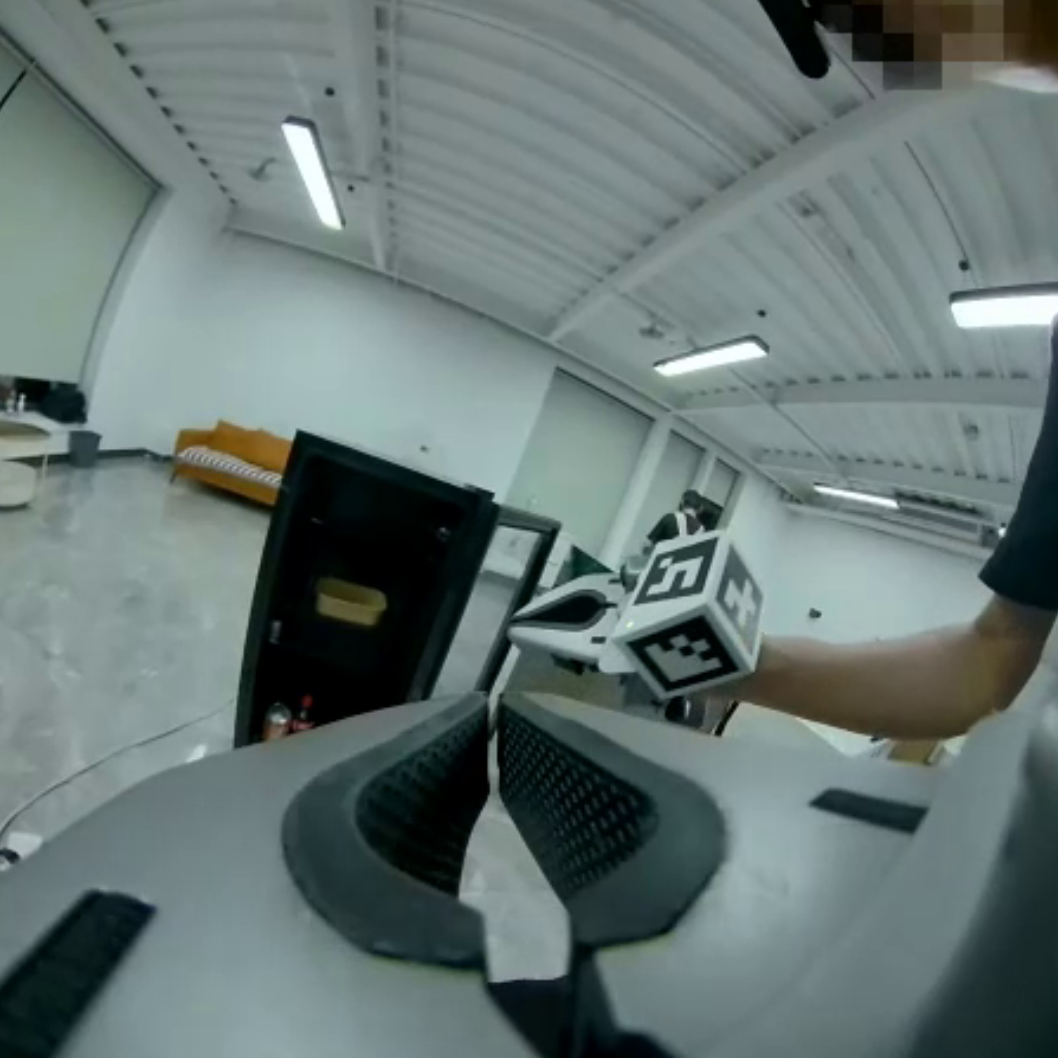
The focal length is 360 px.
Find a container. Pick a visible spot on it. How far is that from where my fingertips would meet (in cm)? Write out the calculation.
Where the fingertips would meet: pixel (515, 684), depth ≈ 11.0 cm
Container: pixel (353, 604), depth ≈ 79.6 cm
Ahead = object depth − fingertip depth = 79.6 − 11.0 = 68.6 cm
Right of the fingertips ≈ -33.0 cm
Down from the fingertips ≈ 14.5 cm
Distance = √(ahead² + right² + down²) = √(68.6² + (-33.0)² + 14.5²) = 77.5 cm
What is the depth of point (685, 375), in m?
3.794
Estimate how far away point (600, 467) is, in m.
4.540
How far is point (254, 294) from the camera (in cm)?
312.8
